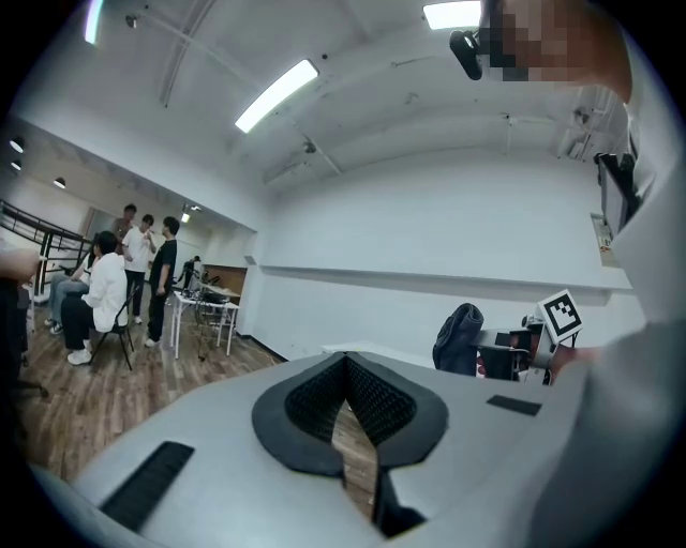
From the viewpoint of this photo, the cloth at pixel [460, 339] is 20 centimetres away.
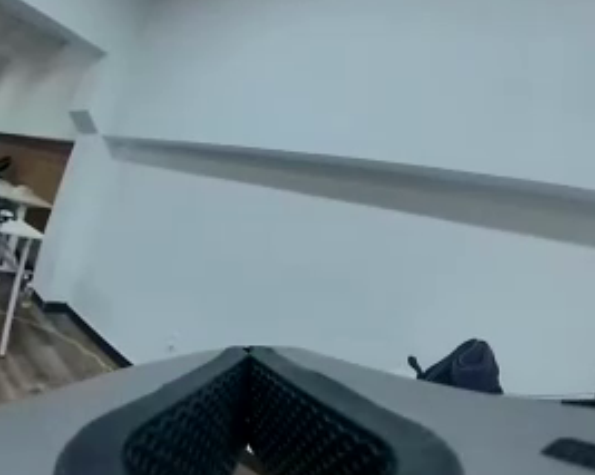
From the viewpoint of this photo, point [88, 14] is 190 centimetres away.
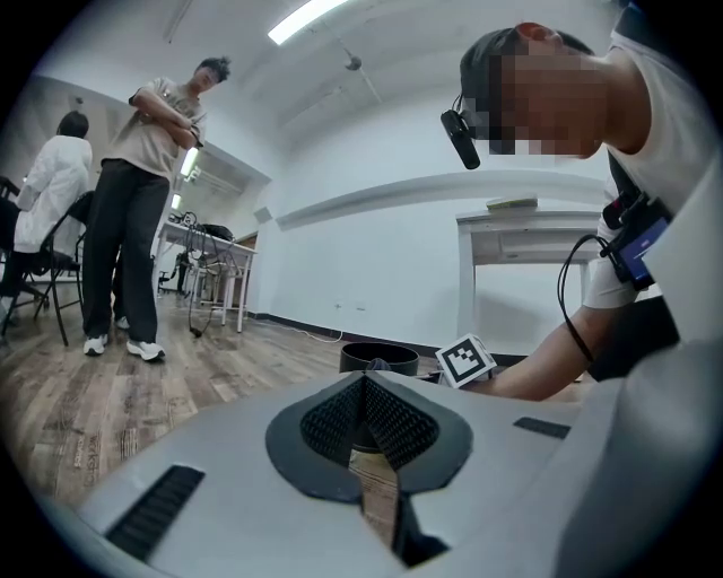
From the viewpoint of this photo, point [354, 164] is 166 centimetres away.
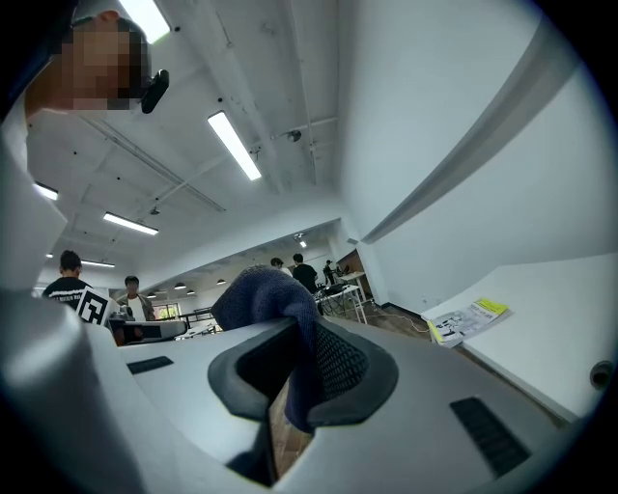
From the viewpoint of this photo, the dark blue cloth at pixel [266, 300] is 10 centimetres away.
